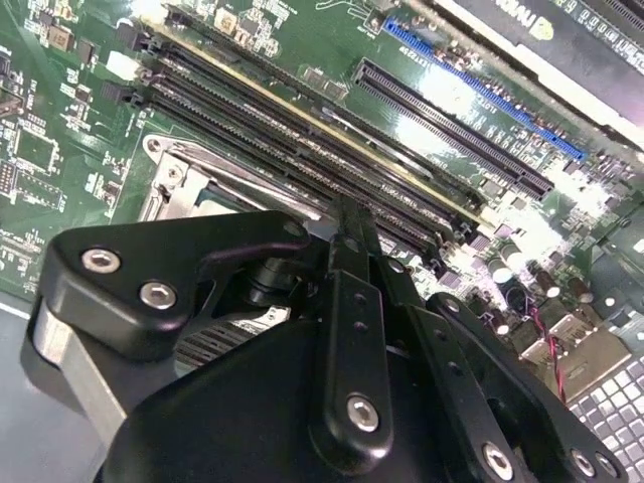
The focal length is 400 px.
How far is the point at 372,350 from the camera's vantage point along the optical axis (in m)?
0.08

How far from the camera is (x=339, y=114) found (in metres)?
0.16

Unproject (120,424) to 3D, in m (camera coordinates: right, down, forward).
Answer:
(-0.031, 0.028, 0.061)

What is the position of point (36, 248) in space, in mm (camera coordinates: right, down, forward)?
(-142, 4, 197)

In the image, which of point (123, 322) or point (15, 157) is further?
point (15, 157)

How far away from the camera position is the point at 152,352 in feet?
0.22

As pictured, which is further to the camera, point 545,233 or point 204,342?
point 204,342

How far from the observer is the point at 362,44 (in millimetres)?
145

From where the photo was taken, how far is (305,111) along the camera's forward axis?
156mm

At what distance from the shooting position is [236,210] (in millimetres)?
172

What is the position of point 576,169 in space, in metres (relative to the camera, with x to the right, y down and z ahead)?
(0.106, -0.029, 0.164)

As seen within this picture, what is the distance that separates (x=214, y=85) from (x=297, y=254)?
0.08 m

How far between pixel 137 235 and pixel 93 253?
0.01m

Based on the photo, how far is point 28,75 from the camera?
0.517ft

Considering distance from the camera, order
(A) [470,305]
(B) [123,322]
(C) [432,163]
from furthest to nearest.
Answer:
1. (A) [470,305]
2. (C) [432,163]
3. (B) [123,322]

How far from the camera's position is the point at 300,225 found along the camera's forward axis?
0.386 feet

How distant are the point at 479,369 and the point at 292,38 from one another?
0.13 metres

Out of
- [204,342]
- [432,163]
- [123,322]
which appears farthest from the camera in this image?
[204,342]

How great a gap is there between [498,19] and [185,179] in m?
0.13

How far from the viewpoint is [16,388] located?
183mm

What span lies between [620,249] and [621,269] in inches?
0.39

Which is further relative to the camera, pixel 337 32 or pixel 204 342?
pixel 204 342

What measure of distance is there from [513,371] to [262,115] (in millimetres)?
124
